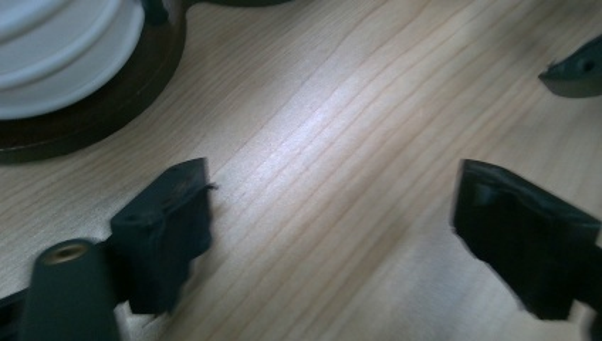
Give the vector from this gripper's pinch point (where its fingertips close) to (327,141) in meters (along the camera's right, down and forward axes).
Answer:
(0.000, -0.013, 0.005)

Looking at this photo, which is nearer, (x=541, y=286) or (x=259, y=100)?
(x=541, y=286)

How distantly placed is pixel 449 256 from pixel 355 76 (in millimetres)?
78

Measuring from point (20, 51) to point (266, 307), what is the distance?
0.093m

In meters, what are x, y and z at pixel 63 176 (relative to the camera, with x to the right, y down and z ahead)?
(-0.077, 0.002, 0.099)

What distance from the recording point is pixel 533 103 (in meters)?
0.137

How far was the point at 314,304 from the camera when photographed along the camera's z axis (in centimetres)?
9.8

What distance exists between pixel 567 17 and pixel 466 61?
7.1 centimetres

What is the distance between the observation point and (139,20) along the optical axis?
101mm

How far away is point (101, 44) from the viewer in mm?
89

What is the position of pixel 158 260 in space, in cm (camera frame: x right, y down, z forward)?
(-2.8, 1.8, 6.1)

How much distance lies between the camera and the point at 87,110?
9.6 cm

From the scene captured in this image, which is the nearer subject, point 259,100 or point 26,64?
point 26,64

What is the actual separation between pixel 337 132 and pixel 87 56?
0.272 feet

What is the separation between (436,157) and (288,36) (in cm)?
7.8

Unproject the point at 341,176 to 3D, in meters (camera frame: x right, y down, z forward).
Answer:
(0.015, 0.002, 0.113)

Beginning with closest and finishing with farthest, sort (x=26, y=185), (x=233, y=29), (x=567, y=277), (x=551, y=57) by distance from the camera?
(x=567, y=277) < (x=26, y=185) < (x=233, y=29) < (x=551, y=57)

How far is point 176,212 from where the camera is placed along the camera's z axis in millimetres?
67

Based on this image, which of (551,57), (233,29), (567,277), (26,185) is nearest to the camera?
(567,277)

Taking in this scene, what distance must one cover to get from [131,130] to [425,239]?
11.1cm

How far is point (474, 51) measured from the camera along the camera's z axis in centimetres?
14.2

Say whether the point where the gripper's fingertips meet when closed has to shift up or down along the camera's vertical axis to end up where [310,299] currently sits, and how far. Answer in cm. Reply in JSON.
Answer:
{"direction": "down", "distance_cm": 3.9}

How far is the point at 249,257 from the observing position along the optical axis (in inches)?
3.91

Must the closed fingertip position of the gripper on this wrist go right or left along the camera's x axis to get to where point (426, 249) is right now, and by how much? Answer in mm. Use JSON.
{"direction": "right", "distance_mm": 34}

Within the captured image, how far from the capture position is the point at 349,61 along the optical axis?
130 millimetres

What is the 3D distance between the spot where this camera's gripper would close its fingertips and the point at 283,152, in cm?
1.8

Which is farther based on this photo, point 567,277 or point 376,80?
point 376,80
